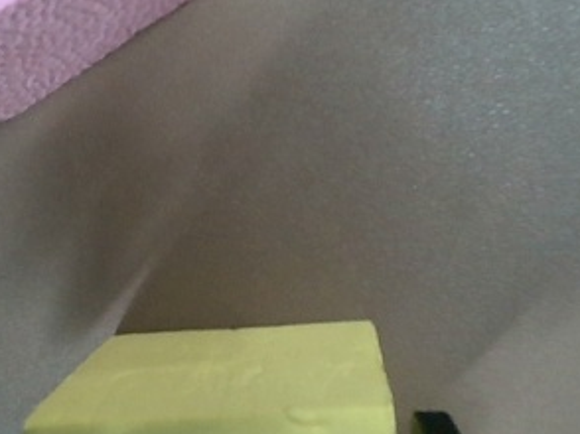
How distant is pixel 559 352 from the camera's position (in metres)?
0.184

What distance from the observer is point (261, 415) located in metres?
0.126

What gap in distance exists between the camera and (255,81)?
180 millimetres

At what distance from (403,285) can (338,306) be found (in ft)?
0.053

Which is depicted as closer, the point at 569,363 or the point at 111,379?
the point at 111,379

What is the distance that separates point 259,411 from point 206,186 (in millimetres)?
68

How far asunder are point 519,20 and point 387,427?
101mm

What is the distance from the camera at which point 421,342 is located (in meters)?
0.184

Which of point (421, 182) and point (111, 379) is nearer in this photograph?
point (111, 379)

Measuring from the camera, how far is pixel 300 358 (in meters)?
0.157

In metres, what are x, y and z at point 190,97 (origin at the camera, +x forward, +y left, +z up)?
(0.180, 0.024, 0.029)

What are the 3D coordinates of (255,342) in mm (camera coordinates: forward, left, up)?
(171, 8, -27)

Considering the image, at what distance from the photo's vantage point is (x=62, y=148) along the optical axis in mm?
182

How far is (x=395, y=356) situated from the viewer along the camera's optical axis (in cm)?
18.5

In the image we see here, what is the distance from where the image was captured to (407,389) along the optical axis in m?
0.185

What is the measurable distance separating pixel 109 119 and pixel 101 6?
4.0 centimetres

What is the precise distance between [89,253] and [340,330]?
0.063m

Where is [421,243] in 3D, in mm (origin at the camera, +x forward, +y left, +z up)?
(182, -30, -6)

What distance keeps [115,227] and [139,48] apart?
1.72 inches

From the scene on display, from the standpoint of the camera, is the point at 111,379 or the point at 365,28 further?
the point at 365,28

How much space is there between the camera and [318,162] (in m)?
0.181
